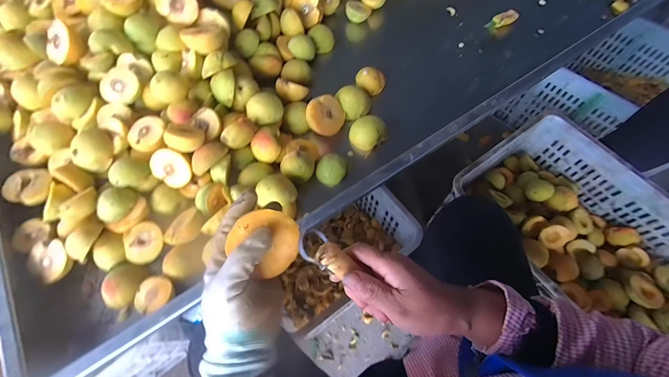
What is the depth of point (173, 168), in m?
0.49
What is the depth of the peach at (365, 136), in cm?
56.6
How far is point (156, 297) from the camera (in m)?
0.43
